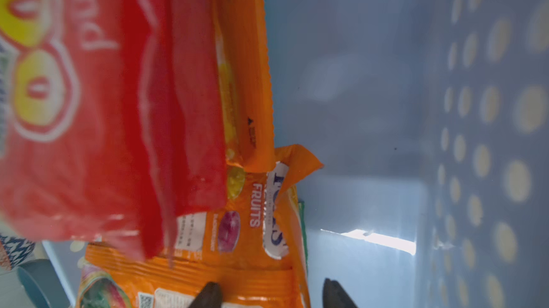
**How far do I need to slide sideways to line up with the orange bag @ (134, 297)? Roughly is fine.**
left 0.07 m

**On the wrist camera, does the arm need to shift up or down to be pointed dead at the orange bag @ (134, 297)?**
down

